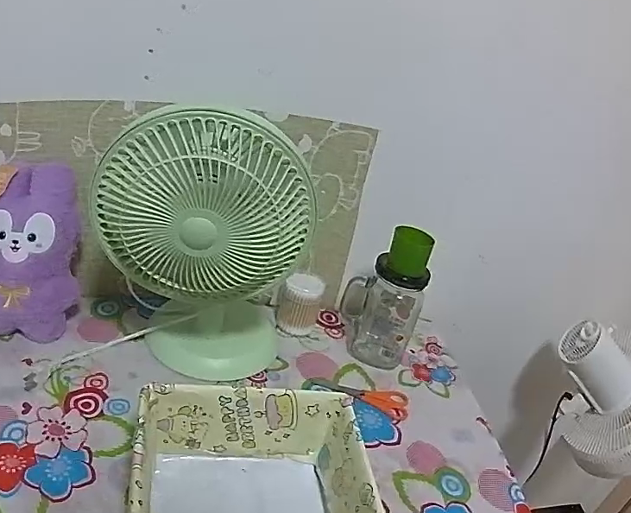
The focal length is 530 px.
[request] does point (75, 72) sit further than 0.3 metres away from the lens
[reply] yes
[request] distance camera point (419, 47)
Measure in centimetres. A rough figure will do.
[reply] I'd estimate 67 centimetres.
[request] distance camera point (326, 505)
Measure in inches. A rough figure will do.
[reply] Roughly 18 inches from the viewpoint.
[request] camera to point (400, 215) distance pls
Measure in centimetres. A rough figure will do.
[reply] Around 78 centimetres.
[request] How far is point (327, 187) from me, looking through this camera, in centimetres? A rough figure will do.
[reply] 74 centimetres from the camera.
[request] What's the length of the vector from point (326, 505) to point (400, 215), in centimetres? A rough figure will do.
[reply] roughly 45 centimetres
